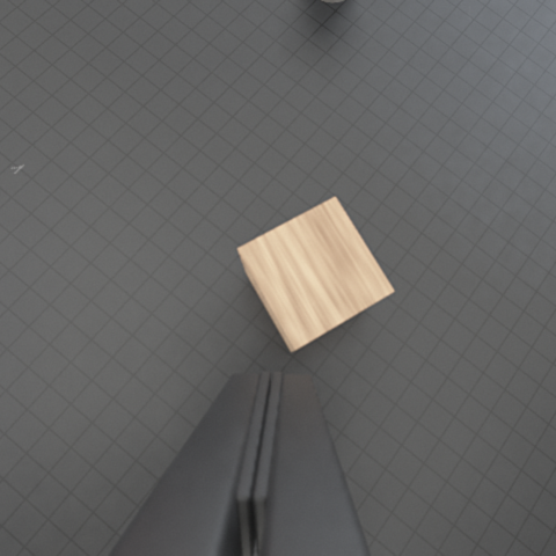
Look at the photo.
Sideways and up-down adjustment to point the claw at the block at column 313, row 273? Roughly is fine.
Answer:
Right: 0 inches, then up: 1 inch.
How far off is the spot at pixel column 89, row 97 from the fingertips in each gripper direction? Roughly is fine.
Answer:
Left: 3 inches, then up: 3 inches, then forward: 3 inches.
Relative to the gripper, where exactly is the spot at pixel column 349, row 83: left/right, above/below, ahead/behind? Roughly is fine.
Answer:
Right: 1 inch, then up: 3 inches, then forward: 4 inches.
